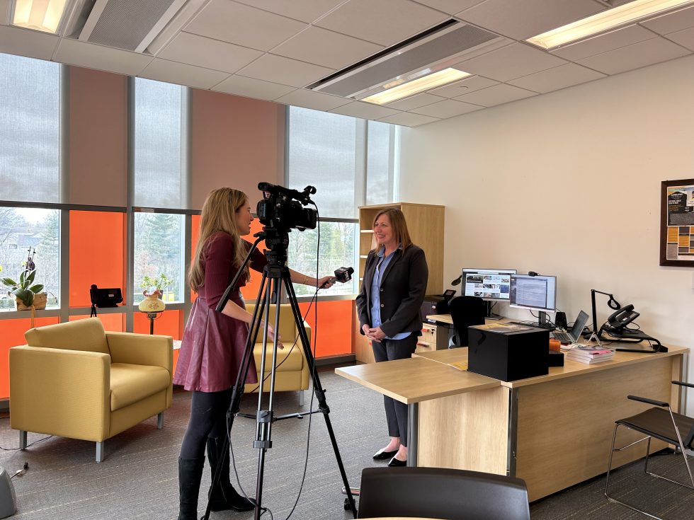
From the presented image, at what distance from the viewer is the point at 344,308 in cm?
601

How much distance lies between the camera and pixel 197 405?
7.22ft

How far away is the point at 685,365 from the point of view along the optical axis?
3537 millimetres

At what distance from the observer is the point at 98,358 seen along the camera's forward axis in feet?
10.4

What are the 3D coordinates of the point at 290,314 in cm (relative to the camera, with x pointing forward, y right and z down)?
(479, -54, 52)

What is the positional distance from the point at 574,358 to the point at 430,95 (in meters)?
2.65

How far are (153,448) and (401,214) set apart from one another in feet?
7.59

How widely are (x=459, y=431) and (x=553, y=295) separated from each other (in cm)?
185

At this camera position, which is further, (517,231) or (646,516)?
(517,231)

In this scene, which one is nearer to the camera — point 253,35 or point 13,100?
point 253,35

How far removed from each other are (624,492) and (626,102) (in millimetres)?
2803

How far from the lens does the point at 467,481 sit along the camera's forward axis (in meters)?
1.35

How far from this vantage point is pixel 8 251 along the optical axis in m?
4.13

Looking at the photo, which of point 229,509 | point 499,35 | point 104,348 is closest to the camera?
point 229,509

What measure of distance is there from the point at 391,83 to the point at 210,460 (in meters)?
3.24

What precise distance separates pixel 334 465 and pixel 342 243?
10.5 ft

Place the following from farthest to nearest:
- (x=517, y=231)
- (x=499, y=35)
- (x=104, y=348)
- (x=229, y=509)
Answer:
(x=517, y=231)
(x=104, y=348)
(x=499, y=35)
(x=229, y=509)

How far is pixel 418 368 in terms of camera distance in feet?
8.63

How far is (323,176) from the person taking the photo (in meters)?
5.77

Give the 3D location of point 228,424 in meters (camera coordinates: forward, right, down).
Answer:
(2.03, -0.48, 0.67)

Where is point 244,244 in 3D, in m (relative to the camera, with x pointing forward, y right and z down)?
(2.29, -0.47, -0.07)

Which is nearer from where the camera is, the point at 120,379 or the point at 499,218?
the point at 120,379

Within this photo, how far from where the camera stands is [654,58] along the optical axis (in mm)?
3572
